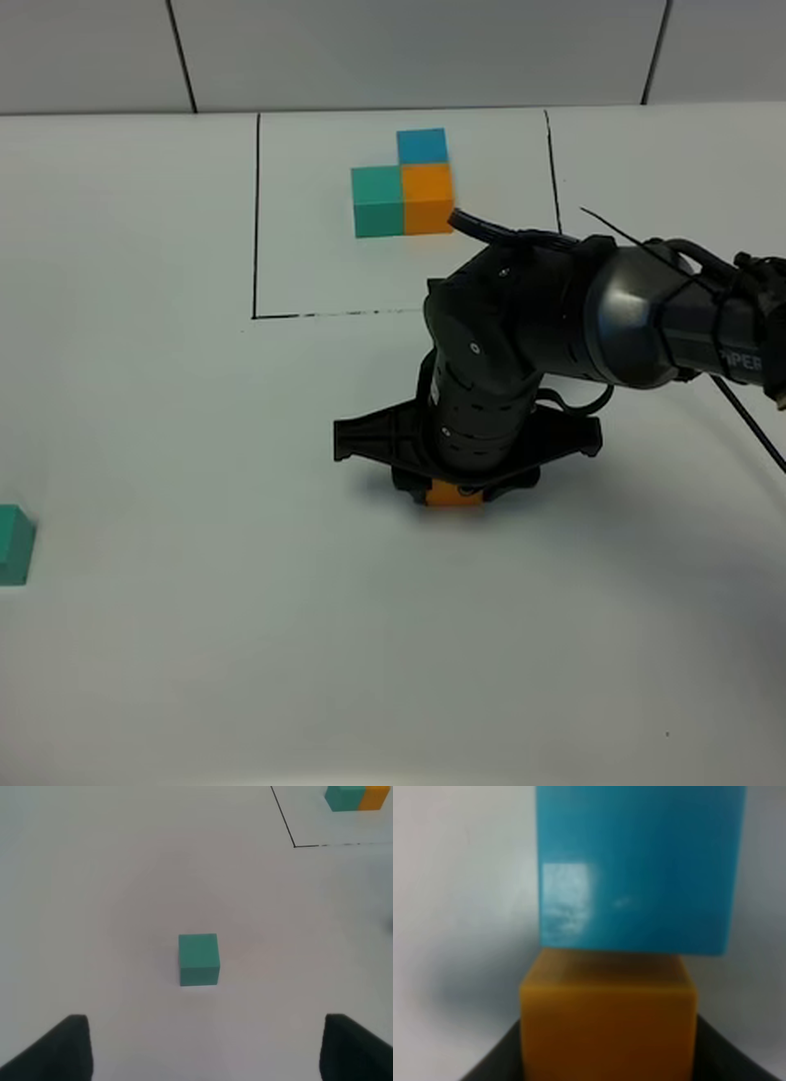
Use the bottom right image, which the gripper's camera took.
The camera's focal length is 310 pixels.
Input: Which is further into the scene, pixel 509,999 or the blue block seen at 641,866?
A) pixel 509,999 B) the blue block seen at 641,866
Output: A)
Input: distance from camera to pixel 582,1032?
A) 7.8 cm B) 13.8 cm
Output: A)
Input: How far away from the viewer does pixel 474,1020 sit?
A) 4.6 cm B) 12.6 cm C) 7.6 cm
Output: B)
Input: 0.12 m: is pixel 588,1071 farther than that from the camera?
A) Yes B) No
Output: B)
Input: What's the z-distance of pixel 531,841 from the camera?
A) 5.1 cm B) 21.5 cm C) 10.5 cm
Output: C)
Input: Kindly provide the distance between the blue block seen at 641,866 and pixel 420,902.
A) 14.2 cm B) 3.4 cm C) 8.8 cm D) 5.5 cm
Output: C)
